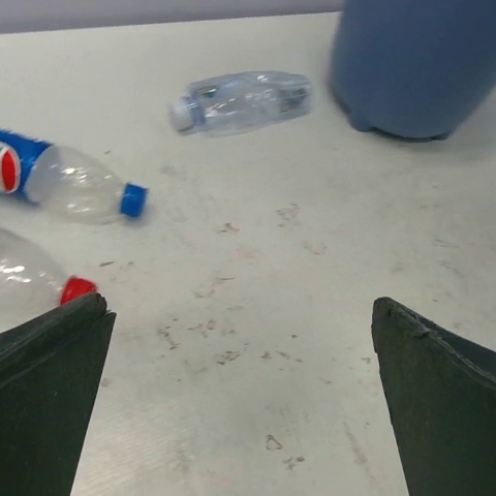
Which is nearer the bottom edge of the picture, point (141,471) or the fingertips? Point (141,471) is closer to the bottom edge than the fingertips.
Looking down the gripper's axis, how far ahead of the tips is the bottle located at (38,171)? Something like 22 cm.
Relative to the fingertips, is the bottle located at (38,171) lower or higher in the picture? The bottle located at (38,171) is higher in the picture.
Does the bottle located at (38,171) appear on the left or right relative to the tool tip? Going by the photo, left.
